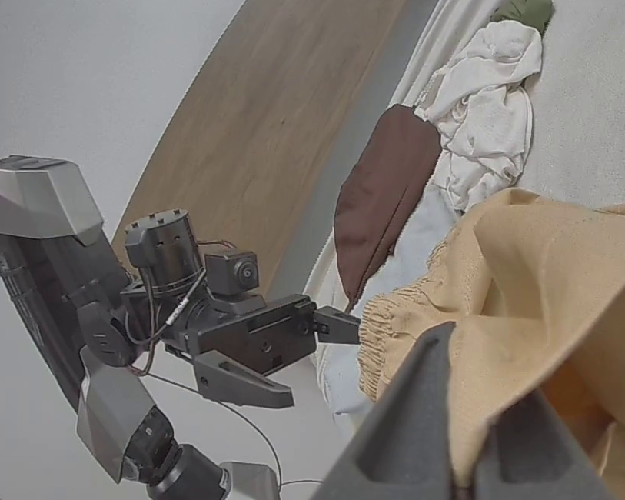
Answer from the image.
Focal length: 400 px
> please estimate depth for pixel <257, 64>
0.983 m.
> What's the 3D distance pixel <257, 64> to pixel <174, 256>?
0.787 m.
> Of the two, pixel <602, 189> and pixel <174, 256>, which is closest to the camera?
Pixel <602, 189>.
